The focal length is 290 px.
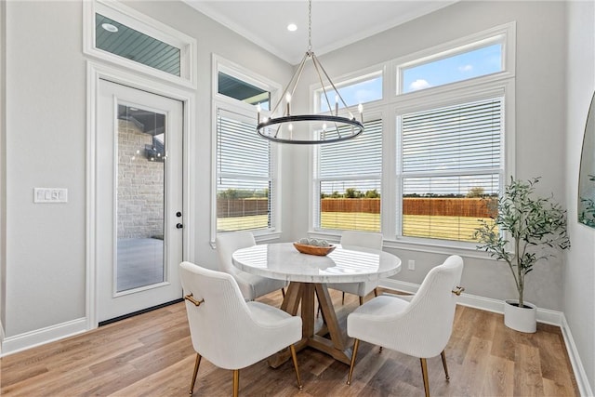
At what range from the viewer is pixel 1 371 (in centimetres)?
192

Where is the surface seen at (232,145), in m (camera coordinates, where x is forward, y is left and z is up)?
(3.88, 0.88, 0.72)

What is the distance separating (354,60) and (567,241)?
3.18 m

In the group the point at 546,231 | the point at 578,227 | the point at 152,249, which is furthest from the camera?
the point at 152,249

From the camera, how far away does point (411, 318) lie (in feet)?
5.08

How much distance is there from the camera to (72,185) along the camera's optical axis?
7.93ft

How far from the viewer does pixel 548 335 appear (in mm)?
2475

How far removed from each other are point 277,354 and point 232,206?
2.26 metres

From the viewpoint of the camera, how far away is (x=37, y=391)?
1.73m

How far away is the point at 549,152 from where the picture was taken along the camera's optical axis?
8.87 ft

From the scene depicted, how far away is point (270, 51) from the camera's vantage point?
4258mm

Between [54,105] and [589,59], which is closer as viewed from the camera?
[589,59]

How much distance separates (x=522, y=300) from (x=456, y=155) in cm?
161

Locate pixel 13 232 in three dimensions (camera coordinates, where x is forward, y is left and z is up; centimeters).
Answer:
(215, 213, -26)

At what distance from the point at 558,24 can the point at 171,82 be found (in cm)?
382

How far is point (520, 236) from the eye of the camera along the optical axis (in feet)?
8.68

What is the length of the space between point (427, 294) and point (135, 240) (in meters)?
2.72

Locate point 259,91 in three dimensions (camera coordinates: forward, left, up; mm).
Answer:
(4277, 563, 1598)

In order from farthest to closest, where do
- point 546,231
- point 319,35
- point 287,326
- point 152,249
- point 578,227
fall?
point 319,35, point 152,249, point 546,231, point 578,227, point 287,326

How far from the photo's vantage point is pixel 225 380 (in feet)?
6.04

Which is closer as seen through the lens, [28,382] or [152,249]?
[28,382]

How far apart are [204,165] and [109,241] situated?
1268 millimetres

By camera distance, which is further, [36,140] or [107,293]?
[107,293]
